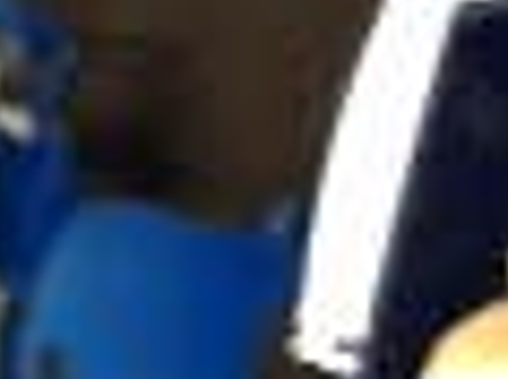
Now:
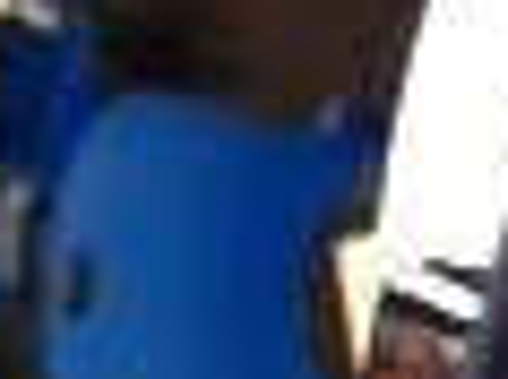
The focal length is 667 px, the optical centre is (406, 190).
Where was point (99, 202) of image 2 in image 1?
[66, 300]
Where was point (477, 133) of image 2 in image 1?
[377, 227]
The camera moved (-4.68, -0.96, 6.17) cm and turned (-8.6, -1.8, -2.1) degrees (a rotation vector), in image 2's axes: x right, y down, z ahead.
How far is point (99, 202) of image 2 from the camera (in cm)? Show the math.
In image 1: (66, 300)
Lens distortion: too large to triangulate
Depth by eye ≈ 73.8 cm
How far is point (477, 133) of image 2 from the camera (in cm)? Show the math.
In image 1: (377, 227)
Lens distortion: small
Without the rotation = (377, 227) rotated by (8.6, 1.8, 2.1) degrees = (398, 126)
Disparity in x = 398 − 477 = -79 px
Pixels from centre = 398 − 406 = -8 px
Depth = (focal length × move right − pixels from centre × move ahead) / disparity = (667 × (-4.68) − (-8) × 6.17) / (-79) = (-3121.56 − (-49.36)) / (-79) = -3072.2 / (-79) = 38.9 cm
